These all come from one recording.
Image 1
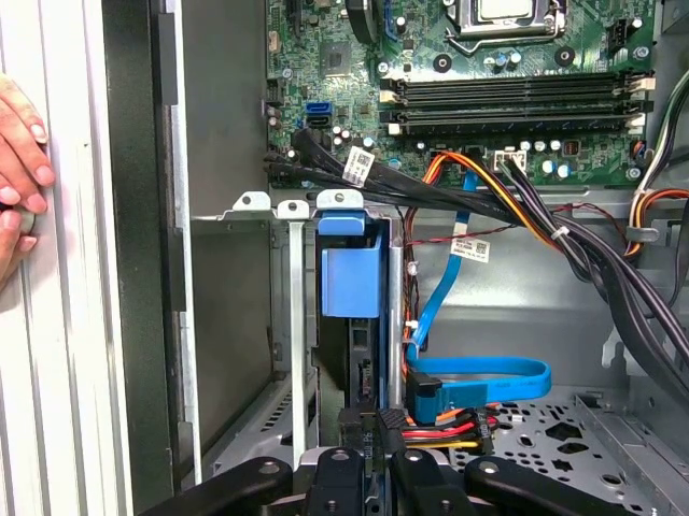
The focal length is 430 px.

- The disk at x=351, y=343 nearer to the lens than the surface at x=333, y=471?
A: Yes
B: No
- B
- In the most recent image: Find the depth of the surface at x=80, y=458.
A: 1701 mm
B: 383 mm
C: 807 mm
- B
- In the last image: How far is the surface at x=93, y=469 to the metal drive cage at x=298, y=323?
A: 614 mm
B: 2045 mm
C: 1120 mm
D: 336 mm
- D
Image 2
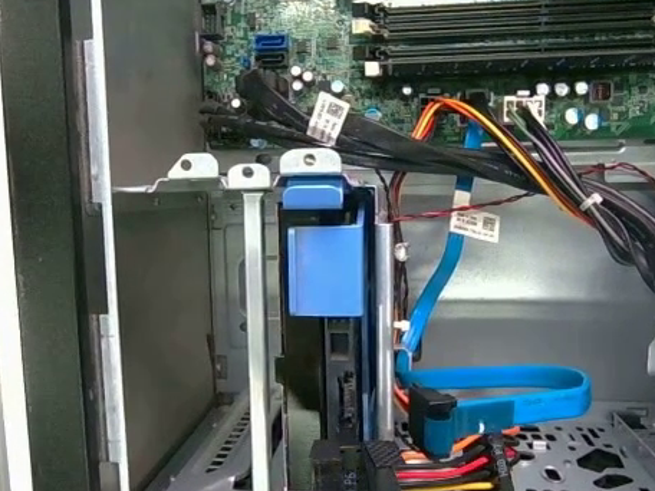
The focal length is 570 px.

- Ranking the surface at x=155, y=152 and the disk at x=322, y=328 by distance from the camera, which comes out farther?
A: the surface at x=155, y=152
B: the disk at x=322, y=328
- A
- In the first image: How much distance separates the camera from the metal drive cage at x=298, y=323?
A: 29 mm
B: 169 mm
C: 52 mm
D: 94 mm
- B
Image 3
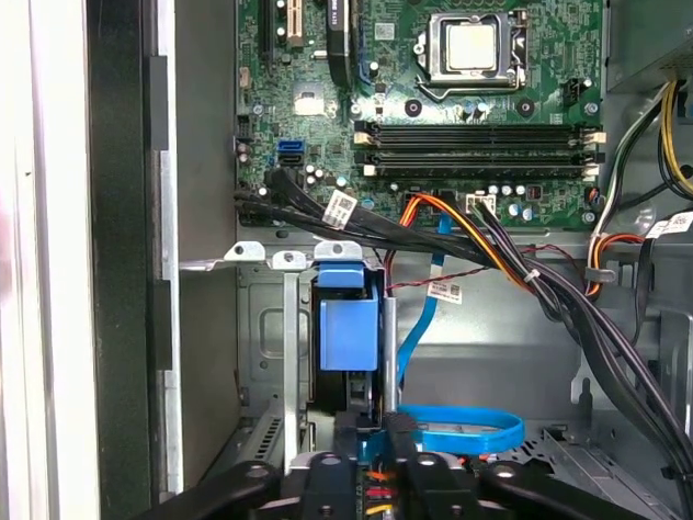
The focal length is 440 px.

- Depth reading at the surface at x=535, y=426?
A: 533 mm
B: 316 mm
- B
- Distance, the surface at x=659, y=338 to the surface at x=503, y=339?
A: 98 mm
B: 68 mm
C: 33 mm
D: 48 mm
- A
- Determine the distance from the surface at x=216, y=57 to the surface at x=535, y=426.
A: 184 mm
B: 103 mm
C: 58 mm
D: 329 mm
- D
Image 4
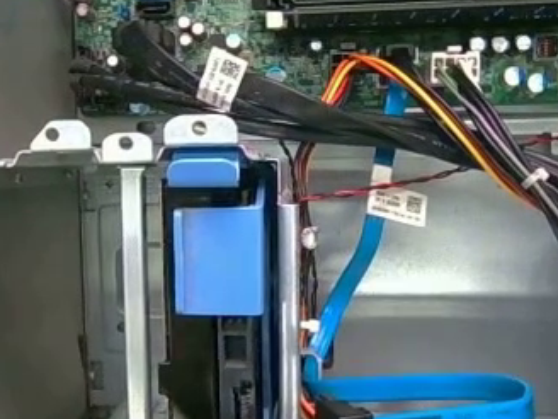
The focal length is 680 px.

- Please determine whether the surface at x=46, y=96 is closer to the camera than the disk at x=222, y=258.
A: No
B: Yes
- A
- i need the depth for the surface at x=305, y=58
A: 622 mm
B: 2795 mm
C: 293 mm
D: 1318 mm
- C
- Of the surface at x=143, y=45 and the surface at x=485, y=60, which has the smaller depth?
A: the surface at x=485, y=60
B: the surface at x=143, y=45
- B
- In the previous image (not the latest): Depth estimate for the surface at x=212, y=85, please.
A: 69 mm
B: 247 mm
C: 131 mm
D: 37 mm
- B
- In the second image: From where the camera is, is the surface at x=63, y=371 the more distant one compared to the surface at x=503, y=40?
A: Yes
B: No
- B
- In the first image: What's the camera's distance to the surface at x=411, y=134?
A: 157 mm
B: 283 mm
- B
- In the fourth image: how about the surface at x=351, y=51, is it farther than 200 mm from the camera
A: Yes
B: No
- A
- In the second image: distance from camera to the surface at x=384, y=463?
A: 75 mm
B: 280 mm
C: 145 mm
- C
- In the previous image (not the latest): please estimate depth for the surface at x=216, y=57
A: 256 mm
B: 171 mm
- A
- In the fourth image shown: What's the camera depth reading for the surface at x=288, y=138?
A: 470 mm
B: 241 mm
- B
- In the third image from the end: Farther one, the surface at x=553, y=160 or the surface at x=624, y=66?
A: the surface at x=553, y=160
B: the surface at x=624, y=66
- B
